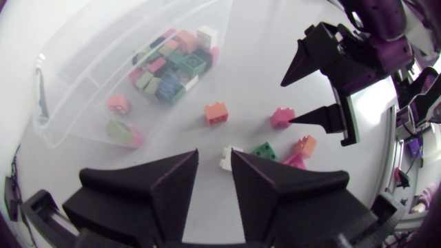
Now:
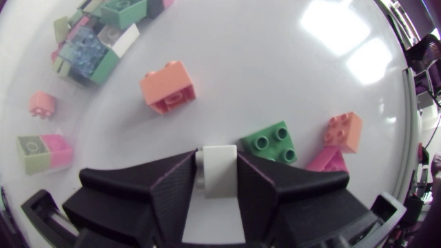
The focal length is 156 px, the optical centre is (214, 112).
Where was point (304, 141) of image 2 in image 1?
[282, 150]
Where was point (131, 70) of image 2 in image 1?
[192, 100]
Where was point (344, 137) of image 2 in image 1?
[302, 148]
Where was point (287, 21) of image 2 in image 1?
hidden
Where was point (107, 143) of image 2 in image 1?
[172, 137]
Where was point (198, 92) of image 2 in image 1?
[229, 118]
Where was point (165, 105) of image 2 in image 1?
[212, 121]
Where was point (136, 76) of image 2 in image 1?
[195, 104]
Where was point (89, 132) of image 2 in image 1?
[159, 129]
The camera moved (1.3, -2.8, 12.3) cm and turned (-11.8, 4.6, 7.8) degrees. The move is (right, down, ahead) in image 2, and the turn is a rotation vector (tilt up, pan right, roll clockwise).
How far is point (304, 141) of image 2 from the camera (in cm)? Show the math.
In image 1: (282, 150)
Lens distortion: too large to triangulate
Depth by eye ≈ 11.9 cm
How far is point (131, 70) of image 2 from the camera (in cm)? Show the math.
In image 1: (192, 100)
Lens distortion: too large to triangulate
Depth by eye ≈ 12.6 cm
